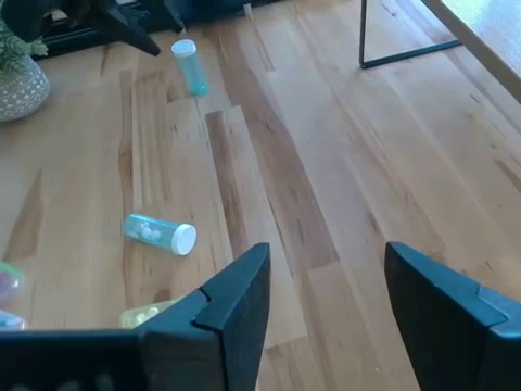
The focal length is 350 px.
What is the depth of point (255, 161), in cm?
37.3
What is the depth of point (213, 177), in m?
0.37
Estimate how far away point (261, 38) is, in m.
0.51
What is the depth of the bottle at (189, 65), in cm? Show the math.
Real size: about 6.5 cm
Endpoints: (181, 40), (199, 94)
Apparent size = sqrt((199 - 181)^2 + (94 - 40)^2) = 57 px
Depth = focal length * real size / apparent size = 350 * 6.5 / 57 = 39.9 cm
